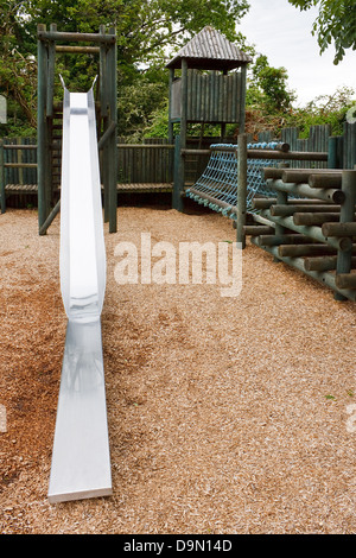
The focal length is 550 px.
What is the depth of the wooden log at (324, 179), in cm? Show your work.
Edges: (308, 180), (341, 180)
Real size ≈ 33.7 cm
Size in pixels = 341 - 308 = 33 px
Depth = focal length × real size / size in pixels = 550 × 33.7 / 33 = 561.7 cm
